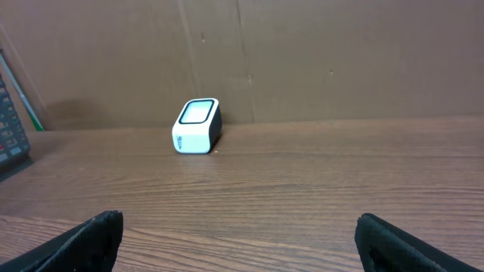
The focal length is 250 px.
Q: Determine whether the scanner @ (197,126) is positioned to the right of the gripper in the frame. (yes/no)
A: no
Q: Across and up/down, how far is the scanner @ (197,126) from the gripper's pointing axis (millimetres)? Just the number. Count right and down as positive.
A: [-95, 131]
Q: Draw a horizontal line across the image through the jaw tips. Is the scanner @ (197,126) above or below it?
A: above
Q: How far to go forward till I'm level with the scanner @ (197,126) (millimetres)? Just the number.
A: 414
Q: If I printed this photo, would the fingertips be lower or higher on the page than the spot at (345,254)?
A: higher
